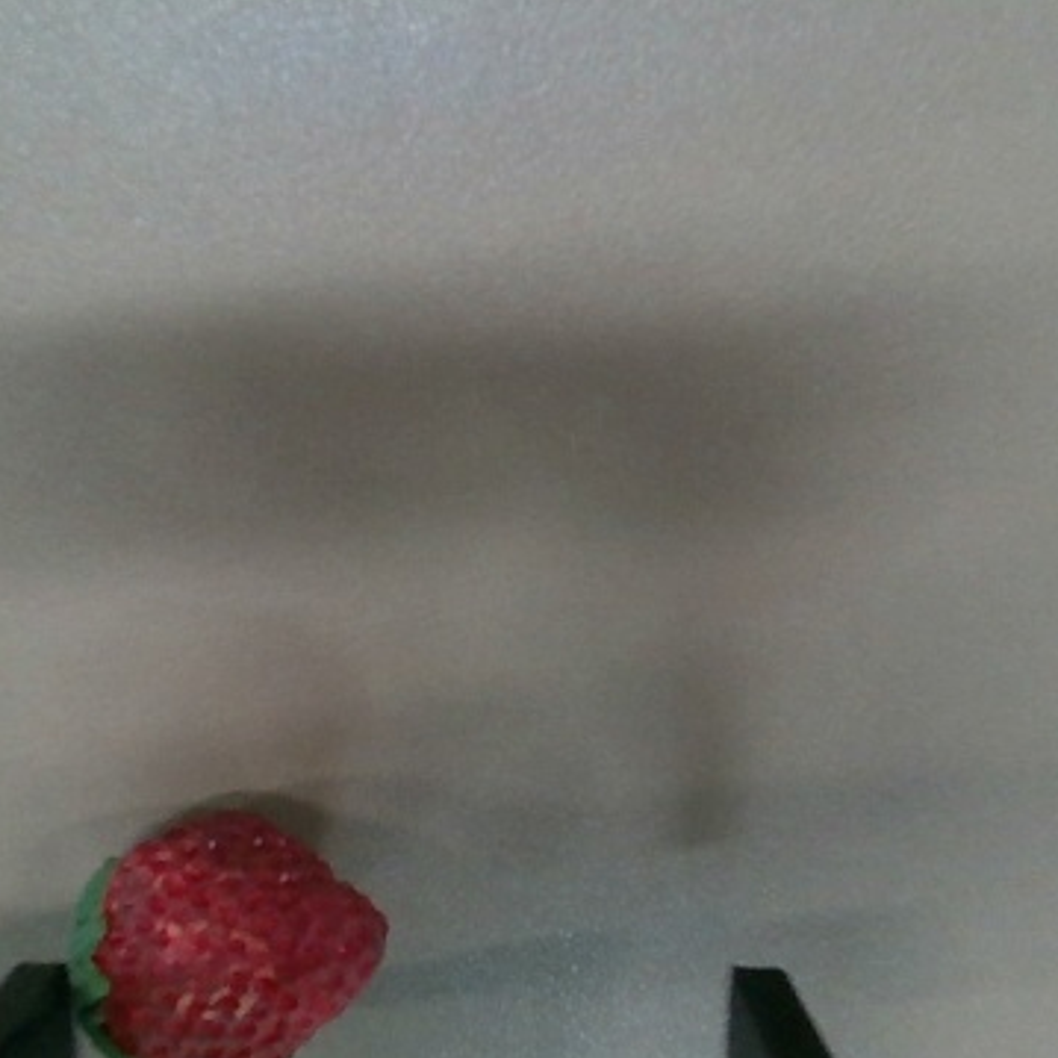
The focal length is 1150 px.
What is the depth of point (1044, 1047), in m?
0.166
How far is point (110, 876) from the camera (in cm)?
13.8
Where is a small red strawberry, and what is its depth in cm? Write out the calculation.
Position in the image: (219, 941)
Edges: (108, 1053), (311, 851)
Apparent size = sqrt((311 - 108)**2 + (1053 - 851)**2) = 286 px
Physical size ~ 3.3 cm
Distance = focal length * physical size / apparent size = 1150 * 3.3 / 286 = 13.3 cm
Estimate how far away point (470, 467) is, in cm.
13.3
